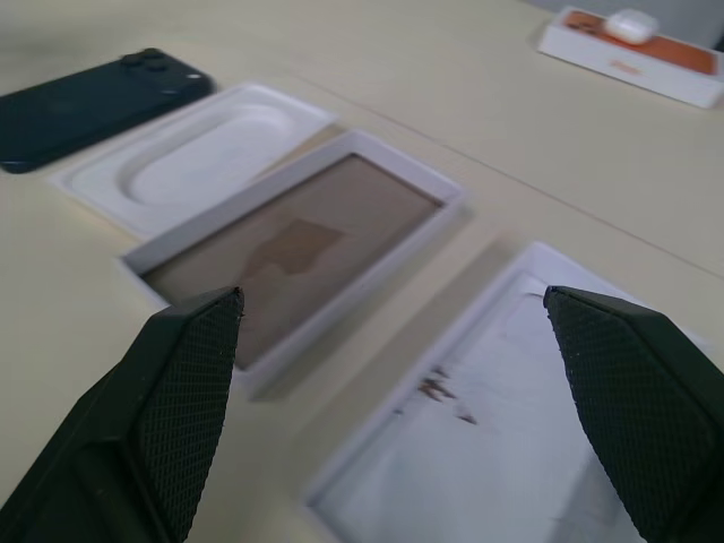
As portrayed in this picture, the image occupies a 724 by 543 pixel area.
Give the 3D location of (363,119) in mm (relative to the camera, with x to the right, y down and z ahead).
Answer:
(5, -111, 325)

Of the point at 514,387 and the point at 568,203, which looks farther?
the point at 568,203

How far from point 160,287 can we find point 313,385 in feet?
0.299

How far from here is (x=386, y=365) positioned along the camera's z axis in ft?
0.636

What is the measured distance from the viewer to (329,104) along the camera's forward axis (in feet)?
1.103

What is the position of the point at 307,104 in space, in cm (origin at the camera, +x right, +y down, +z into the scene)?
(-3.7, -12.3, 33.0)

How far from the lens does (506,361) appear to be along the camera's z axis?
0.197 meters

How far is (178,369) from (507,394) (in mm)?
154

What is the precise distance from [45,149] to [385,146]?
208 millimetres

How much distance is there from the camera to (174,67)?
345mm

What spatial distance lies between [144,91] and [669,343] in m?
0.356

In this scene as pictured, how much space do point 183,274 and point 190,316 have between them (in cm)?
15.7

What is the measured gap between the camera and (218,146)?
294 mm

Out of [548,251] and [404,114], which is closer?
[548,251]

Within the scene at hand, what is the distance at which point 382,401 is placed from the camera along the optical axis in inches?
7.19

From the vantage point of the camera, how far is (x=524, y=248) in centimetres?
24.9

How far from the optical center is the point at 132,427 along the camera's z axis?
0.183 ft

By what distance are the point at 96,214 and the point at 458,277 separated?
7.89 inches

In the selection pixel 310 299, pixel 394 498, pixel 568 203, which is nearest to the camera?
pixel 394 498

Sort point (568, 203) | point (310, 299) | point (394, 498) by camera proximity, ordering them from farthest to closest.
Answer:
1. point (568, 203)
2. point (310, 299)
3. point (394, 498)

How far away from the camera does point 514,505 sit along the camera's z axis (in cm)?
16.0

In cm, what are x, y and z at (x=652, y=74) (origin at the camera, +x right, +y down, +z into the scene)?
(26.9, -18.0, 40.3)

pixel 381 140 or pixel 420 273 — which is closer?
pixel 420 273
